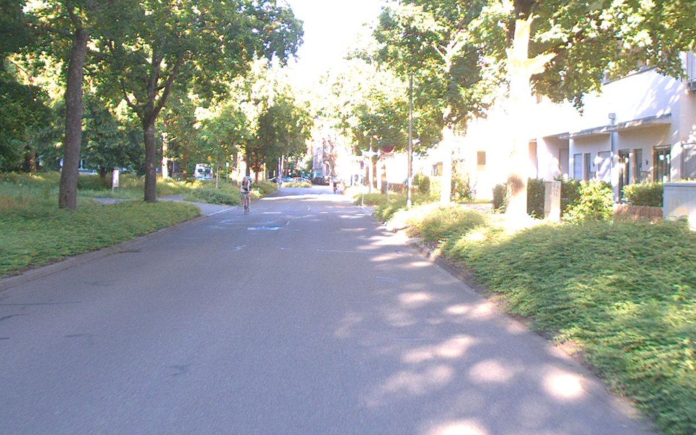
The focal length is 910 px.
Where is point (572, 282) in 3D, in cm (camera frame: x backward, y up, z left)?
(-987, -67, -244)

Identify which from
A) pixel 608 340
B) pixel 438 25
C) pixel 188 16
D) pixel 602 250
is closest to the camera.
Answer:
pixel 608 340

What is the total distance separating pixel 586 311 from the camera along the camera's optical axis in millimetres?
9332

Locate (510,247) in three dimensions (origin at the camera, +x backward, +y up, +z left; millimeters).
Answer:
(-12768, -398, -2291)

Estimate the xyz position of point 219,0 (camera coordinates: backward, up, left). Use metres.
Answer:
(-24.96, 5.68, 3.53)

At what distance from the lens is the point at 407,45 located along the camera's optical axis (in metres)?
31.3

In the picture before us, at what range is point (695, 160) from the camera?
92.2 feet

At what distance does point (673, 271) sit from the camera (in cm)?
961

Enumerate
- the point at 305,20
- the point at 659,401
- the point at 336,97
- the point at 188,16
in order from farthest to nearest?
the point at 336,97 → the point at 305,20 → the point at 188,16 → the point at 659,401

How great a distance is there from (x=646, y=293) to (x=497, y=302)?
2.90 m

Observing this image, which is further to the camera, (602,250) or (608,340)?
(602,250)

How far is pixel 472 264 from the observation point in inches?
584

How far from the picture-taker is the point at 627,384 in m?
7.00

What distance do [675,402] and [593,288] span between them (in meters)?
3.54

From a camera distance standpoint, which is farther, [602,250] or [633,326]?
[602,250]

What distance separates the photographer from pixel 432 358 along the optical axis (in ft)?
26.0

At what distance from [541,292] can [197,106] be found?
4717 cm

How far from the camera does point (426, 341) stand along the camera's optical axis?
869 cm

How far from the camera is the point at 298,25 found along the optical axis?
32291mm

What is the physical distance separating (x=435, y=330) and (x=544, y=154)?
40.8 metres

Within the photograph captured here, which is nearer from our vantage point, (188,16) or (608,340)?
(608,340)

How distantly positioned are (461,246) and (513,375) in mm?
10115

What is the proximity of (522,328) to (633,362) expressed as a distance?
2529mm
